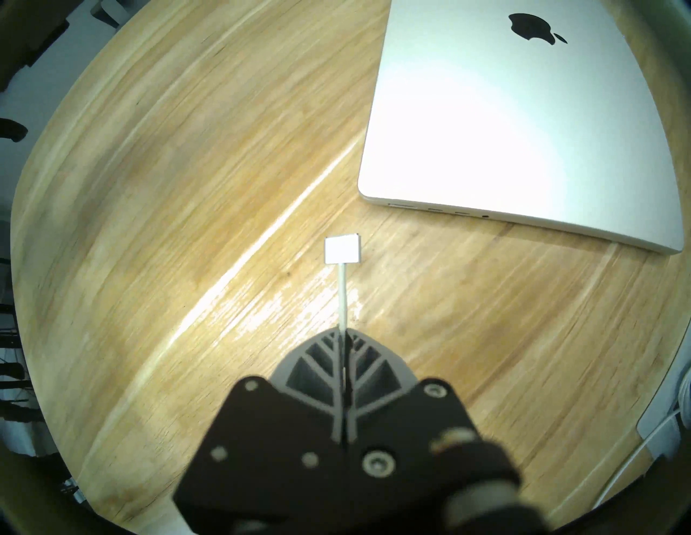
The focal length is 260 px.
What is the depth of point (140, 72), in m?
0.25
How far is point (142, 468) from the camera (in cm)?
16.8
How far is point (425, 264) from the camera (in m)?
0.15
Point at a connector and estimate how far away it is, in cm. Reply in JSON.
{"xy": [342, 249], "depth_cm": 12.0}
